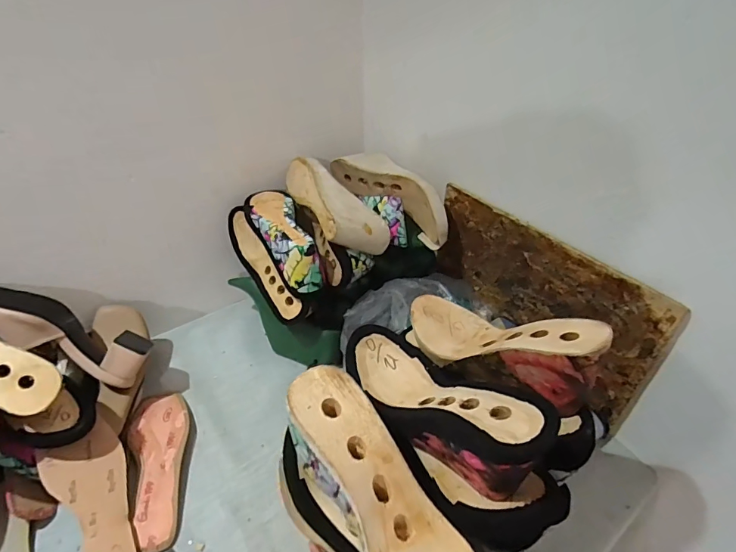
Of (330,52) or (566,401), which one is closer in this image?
(566,401)

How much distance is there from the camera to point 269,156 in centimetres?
84.3

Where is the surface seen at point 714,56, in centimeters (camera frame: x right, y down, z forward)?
(26.8, -17.0, 34.1)

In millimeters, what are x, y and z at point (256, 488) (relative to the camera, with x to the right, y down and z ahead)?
(-148, 284, 588)

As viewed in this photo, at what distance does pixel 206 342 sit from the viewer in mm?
786

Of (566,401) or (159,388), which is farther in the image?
(159,388)

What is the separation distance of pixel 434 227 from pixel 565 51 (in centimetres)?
29.2

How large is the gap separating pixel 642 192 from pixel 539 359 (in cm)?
24.1

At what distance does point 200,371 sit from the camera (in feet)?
2.410

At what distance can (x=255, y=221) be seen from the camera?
0.677 meters

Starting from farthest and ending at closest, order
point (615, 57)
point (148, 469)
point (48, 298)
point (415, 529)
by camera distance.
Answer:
point (48, 298) > point (148, 469) > point (615, 57) > point (415, 529)

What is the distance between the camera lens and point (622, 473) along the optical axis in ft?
2.052

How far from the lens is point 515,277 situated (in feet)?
2.180

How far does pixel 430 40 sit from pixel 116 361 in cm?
64.7

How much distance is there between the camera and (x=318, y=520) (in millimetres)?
375

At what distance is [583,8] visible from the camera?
456 millimetres

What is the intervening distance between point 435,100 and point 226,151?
0.382m

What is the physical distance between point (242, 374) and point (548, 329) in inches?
20.11

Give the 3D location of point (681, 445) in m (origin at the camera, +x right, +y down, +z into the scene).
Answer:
(0.436, 0.235, 0.612)

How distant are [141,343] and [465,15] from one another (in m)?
0.646

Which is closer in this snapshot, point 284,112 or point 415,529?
point 415,529

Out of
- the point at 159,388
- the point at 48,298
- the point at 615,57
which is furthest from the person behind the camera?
the point at 159,388

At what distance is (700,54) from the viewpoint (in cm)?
35.4
